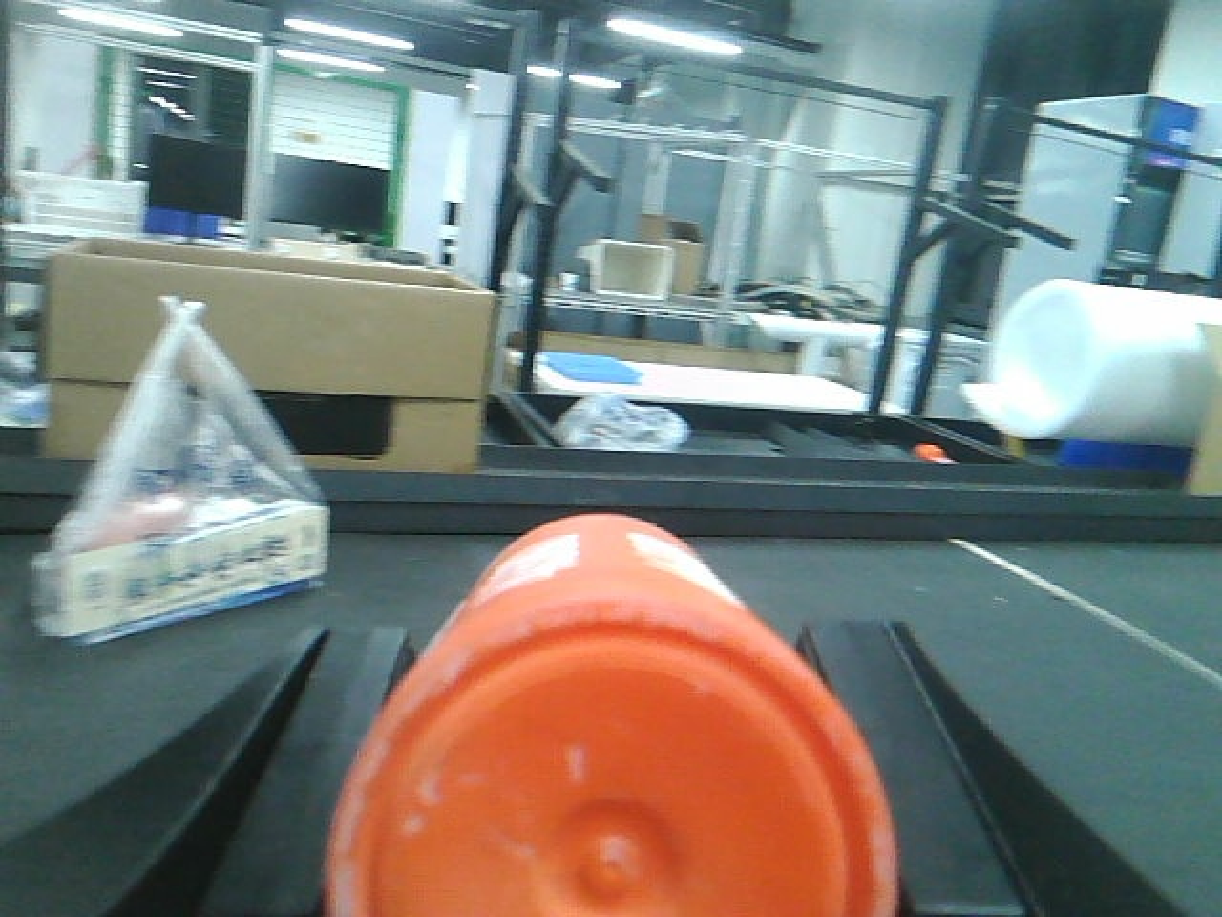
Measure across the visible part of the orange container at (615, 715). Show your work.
Physical size: about 4.0 cm
Edge pixels: (379, 715), (848, 715)
Size in pixels = 848 - 379 = 469 px
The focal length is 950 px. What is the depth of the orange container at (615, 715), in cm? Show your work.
Distance = focal length * physical size / size in pixels = 950 * 4.0 / 469 = 8.1 cm
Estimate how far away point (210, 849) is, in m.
0.079
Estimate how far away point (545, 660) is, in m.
0.083
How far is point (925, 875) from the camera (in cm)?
7.5
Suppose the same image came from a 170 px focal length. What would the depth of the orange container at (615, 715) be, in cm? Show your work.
Distance = focal length * physical size / size in pixels = 170 * 4.0 / 469 = 1.4 cm
